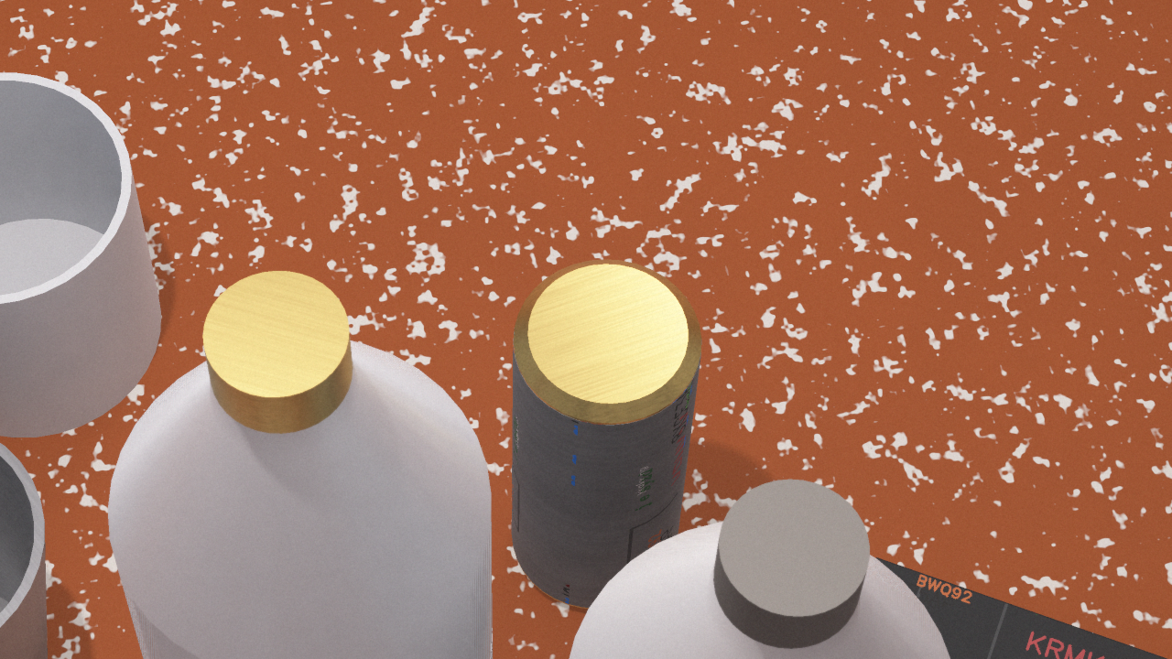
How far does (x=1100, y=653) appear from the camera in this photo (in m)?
0.832

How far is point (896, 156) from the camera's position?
968 millimetres

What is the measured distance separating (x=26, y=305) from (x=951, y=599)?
0.293 m

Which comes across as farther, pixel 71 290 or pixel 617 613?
pixel 71 290

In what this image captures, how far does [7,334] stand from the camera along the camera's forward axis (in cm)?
84.6

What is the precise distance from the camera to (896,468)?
35.72 inches

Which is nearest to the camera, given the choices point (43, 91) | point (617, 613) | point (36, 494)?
point (617, 613)

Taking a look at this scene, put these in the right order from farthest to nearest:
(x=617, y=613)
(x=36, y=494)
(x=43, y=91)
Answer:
(x=43, y=91)
(x=36, y=494)
(x=617, y=613)

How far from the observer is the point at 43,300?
2.741ft

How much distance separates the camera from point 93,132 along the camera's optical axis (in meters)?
0.877

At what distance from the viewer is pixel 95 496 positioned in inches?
35.21

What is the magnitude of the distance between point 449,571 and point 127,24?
0.421m

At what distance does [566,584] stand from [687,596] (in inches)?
11.28

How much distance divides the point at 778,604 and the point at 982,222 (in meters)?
0.434

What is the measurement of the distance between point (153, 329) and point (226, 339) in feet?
1.153

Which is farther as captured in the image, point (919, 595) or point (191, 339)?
point (191, 339)

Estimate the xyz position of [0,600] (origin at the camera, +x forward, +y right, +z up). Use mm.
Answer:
(871, -184, -85)

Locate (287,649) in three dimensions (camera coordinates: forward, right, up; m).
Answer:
(0.611, -0.066, -0.071)

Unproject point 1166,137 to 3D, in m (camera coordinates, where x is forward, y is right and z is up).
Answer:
(0.975, 0.205, 0.068)

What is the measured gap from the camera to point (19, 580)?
851 millimetres

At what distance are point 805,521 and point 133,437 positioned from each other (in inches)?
6.79

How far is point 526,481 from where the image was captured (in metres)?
0.824
